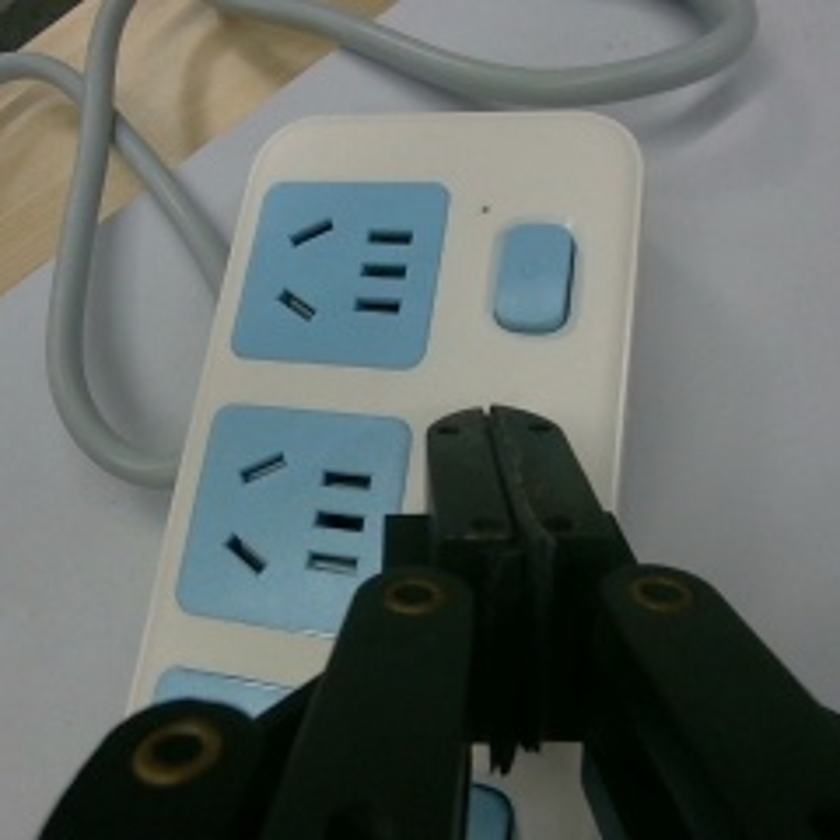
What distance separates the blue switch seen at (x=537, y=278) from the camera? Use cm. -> 11.9 centimetres
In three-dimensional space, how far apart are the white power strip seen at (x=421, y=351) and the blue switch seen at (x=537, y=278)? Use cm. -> 2.2 centimetres
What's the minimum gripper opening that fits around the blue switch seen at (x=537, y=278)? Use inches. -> 0.5 inches
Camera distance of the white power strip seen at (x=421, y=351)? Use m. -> 0.121 metres
